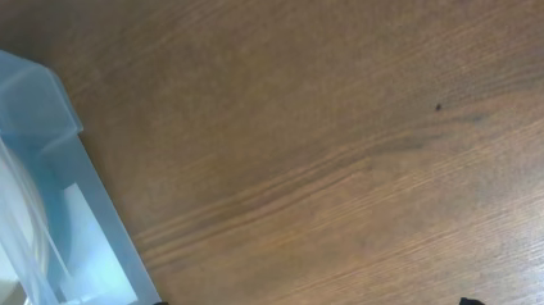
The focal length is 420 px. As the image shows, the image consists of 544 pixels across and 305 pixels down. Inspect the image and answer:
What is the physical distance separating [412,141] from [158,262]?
0.815ft

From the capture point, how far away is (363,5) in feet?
1.090

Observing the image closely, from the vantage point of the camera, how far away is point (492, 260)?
12.24 inches

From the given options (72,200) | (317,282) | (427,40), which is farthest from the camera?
(72,200)

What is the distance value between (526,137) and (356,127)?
0.131 metres

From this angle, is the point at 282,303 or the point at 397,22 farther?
the point at 282,303

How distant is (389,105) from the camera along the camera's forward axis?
329 mm

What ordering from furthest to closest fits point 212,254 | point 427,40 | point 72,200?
point 72,200
point 212,254
point 427,40

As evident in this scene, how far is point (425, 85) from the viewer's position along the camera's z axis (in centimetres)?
32.1

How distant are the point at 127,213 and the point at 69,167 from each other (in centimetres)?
6.8

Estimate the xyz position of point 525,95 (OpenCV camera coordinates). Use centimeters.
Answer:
(19.3, -4.4, 30.2)

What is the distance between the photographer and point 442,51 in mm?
317

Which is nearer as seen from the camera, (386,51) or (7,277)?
(386,51)

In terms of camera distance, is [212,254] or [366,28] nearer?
[366,28]

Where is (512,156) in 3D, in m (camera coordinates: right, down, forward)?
(0.186, 0.003, 0.306)

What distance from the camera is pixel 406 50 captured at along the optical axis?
12.78 inches

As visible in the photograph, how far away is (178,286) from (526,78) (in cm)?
33.8

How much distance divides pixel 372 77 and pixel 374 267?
155 millimetres

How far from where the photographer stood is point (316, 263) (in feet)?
1.139

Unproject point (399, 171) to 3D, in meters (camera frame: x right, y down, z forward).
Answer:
(0.103, 0.015, 0.328)

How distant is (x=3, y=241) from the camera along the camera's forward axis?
27.0 centimetres

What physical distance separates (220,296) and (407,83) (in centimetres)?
24.3

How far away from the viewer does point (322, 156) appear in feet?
1.127
